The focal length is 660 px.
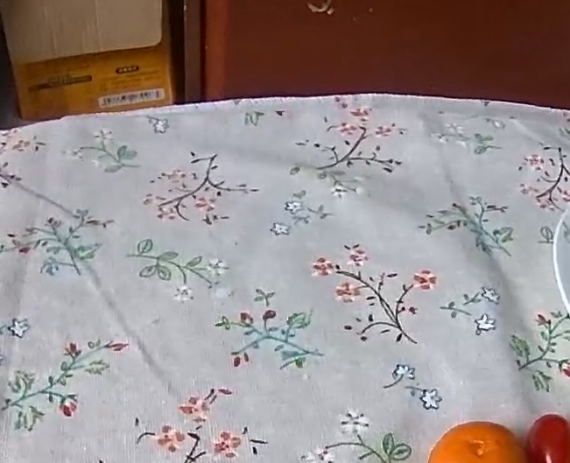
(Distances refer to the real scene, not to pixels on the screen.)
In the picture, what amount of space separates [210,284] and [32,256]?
0.277 ft

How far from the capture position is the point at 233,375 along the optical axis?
0.24 m

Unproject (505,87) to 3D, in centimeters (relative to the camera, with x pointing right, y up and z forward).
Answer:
(14.0, 9.8, 40.3)

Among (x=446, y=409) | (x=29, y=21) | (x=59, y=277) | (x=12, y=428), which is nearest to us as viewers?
(x=12, y=428)

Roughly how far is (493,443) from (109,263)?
0.593ft

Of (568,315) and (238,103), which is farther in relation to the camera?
(238,103)

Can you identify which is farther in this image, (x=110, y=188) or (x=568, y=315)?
(x=110, y=188)

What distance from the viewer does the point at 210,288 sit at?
27.9 cm

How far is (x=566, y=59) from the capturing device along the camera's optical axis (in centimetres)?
38.9

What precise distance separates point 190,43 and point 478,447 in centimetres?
27.9

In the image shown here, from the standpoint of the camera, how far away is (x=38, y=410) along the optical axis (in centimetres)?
22.4

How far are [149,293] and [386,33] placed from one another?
209 millimetres

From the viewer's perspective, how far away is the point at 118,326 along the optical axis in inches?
10.25

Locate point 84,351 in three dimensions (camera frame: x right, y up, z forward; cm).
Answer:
(-8.0, -4.5, 24.8)

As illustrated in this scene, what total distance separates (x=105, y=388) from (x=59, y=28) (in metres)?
0.33

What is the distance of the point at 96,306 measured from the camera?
26.7 centimetres

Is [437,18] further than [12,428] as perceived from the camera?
Yes

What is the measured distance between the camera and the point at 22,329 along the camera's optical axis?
25.3cm

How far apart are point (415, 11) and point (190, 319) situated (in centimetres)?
22.4

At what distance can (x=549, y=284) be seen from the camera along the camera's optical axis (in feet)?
0.98

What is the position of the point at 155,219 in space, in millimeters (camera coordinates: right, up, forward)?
(-62, 7, 314)

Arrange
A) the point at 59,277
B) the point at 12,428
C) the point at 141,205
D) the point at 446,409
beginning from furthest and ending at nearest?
the point at 141,205
the point at 59,277
the point at 446,409
the point at 12,428

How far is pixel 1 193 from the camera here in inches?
12.57
